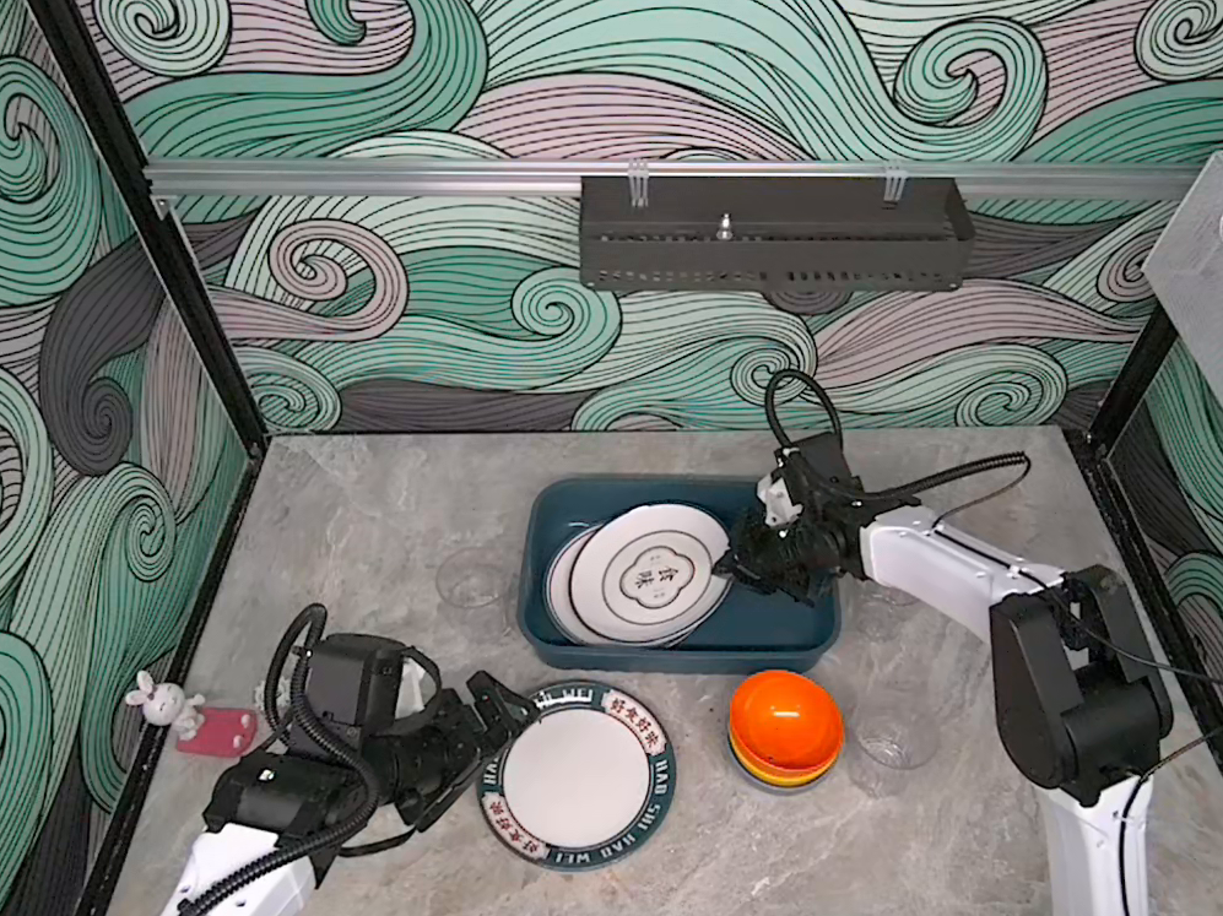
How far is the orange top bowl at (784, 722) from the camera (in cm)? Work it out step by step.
Edge pixels: (744, 682), (825, 763)
Actual span ≈ 10.9 cm
Apparent span = √((825 - 744)² + (763 - 682)²) = 115 px
Focal length ≈ 890 px
Distance = focal length × actual span / apparent span = 890 × 10.9 / 115 = 84.4 cm
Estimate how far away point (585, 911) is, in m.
0.84
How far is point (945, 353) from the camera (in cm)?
120.5
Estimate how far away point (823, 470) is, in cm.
83.3
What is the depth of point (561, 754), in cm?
93.6
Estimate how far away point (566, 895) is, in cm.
84.7
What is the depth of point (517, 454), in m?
1.23
